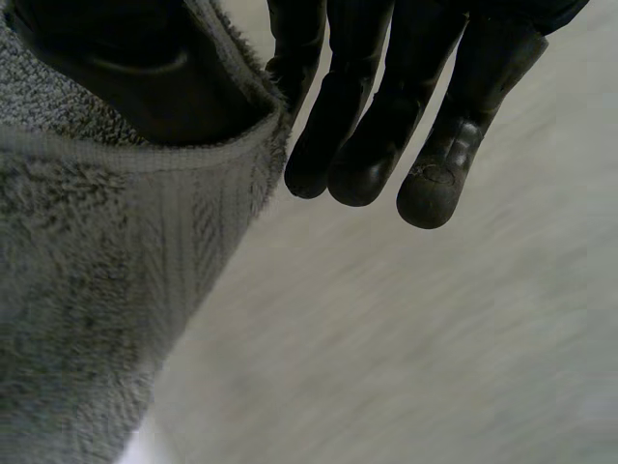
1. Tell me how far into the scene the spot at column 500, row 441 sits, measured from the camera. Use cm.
51.8 centimetres
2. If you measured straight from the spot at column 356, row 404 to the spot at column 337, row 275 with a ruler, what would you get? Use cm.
18.5 centimetres
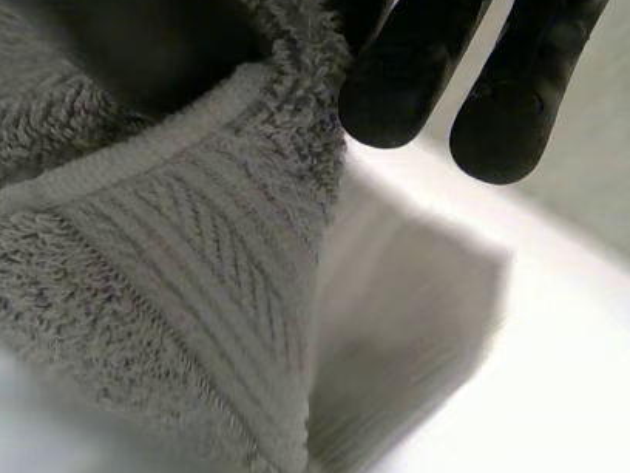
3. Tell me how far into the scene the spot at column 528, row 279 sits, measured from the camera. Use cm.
49.2 centimetres
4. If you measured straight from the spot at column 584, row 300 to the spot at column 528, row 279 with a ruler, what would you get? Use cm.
5.2 centimetres
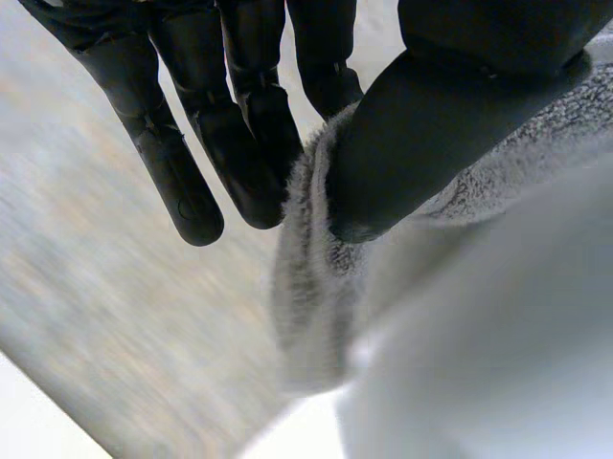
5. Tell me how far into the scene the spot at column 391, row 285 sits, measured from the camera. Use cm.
57.5 centimetres
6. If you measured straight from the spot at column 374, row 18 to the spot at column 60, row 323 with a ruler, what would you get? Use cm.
61.0 centimetres
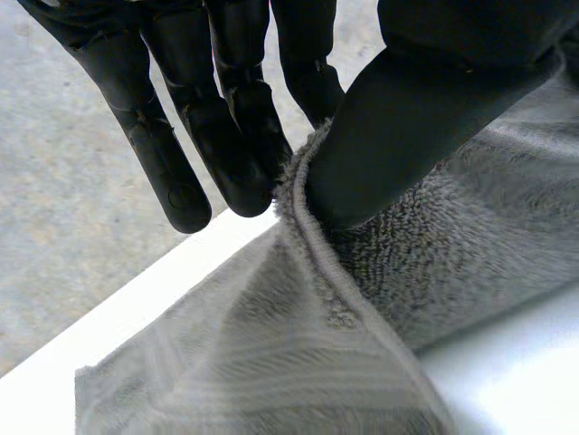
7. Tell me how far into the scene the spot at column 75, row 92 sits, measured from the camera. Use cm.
56.2 centimetres
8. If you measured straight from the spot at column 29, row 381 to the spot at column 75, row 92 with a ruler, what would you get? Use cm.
43.7 centimetres
